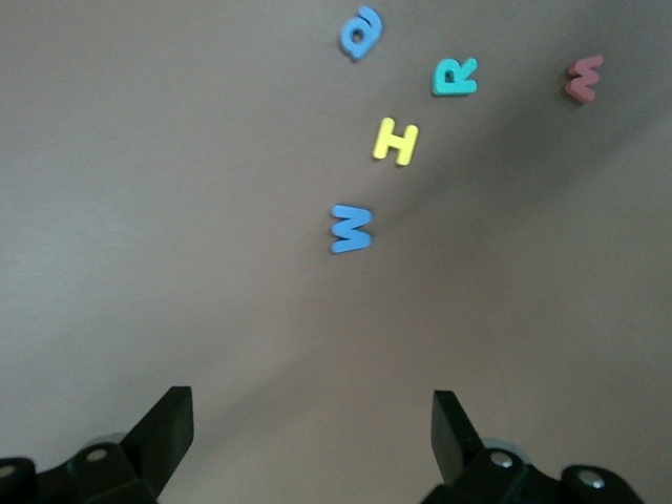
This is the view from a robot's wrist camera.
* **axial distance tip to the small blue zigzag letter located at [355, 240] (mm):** 175
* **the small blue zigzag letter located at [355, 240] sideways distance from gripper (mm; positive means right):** 23
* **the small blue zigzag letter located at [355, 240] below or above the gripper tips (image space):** above
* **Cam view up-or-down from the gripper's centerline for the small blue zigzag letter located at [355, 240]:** up
